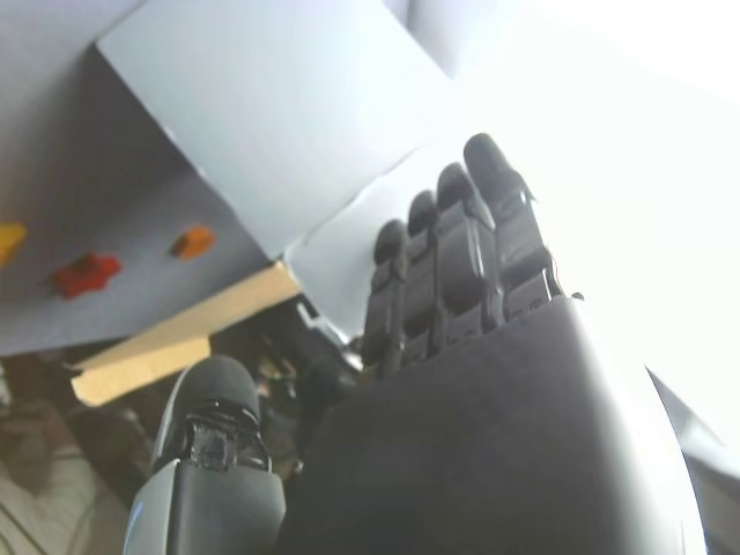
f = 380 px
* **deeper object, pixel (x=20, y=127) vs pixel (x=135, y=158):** pixel (x=135, y=158)
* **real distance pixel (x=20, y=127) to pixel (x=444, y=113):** 0.254 m
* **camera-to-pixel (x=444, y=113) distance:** 0.216 m
